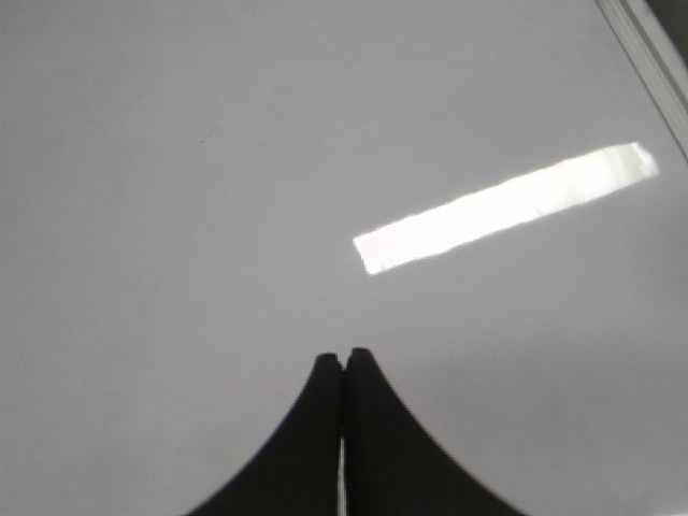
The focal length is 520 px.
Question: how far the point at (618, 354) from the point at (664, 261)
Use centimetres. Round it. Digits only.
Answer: 6

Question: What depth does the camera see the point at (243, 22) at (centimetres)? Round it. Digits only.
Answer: 40

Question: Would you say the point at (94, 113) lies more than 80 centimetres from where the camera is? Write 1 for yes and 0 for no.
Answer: 0

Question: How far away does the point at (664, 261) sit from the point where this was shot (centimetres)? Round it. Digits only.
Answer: 28

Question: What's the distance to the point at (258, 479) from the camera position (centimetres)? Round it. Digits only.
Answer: 7

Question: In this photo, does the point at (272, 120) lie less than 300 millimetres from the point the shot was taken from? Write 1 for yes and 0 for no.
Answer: 0

